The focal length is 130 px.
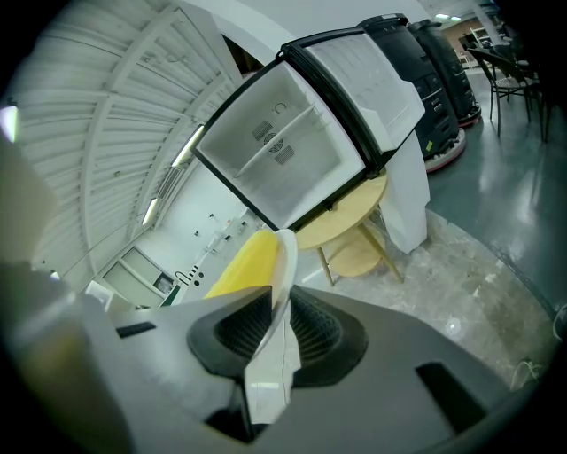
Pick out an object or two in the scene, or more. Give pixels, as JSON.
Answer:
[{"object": "plate", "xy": [285, 267]}]

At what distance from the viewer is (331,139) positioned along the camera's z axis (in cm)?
44.3

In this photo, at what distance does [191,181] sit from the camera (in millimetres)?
3638

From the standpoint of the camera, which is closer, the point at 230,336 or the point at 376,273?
the point at 230,336

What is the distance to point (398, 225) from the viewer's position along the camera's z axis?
0.668 metres

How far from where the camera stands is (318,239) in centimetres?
40.8

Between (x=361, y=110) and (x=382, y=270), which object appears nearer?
(x=361, y=110)

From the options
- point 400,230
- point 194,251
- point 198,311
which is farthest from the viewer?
point 194,251

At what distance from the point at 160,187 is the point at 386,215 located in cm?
500.7

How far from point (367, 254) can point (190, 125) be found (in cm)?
379.8

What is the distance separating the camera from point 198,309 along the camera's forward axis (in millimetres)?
61

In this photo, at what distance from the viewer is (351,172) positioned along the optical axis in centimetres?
42.4

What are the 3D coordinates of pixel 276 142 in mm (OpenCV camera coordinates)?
(-30, -356, 528)

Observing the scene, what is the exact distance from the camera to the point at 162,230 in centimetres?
428.8

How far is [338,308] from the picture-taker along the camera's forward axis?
0.070 meters

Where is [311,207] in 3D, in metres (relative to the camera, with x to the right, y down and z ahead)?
(0.098, -0.061, 0.466)

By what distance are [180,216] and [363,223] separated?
18.186 feet

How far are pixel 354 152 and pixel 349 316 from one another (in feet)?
1.544
